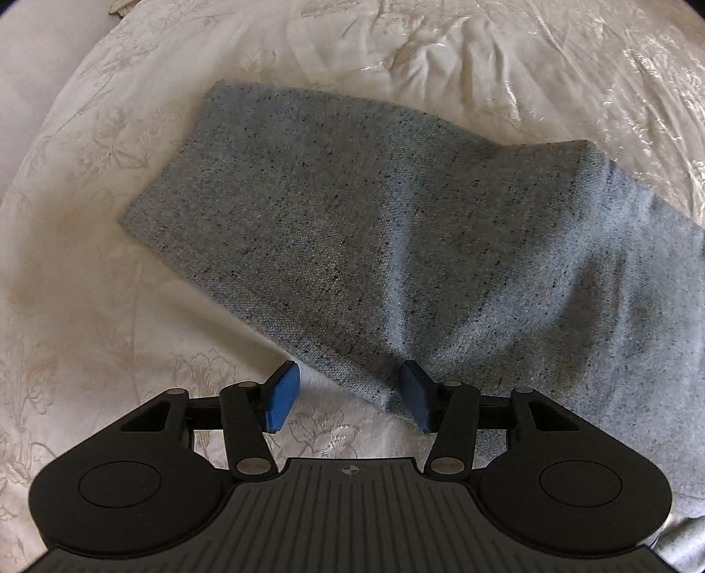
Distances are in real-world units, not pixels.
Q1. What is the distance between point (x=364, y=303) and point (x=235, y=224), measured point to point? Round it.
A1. 9 cm

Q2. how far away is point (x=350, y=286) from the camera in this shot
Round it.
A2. 16 cm

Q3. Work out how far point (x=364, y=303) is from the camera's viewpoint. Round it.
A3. 16 cm

